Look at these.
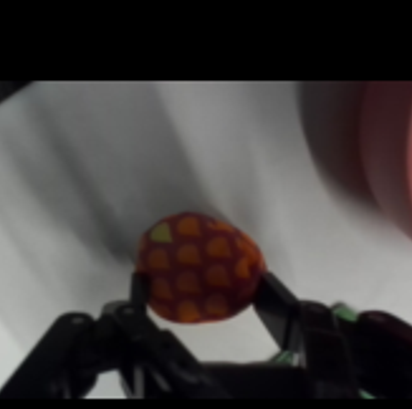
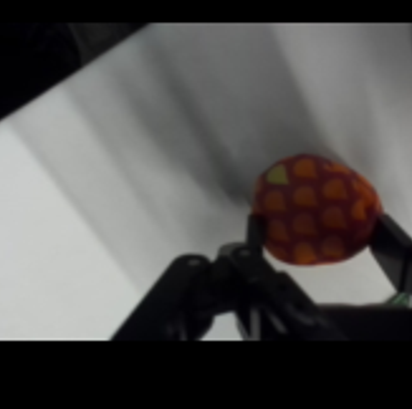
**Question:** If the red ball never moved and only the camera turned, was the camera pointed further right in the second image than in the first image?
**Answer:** No.

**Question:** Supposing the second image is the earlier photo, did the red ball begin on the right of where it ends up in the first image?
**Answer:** Yes.

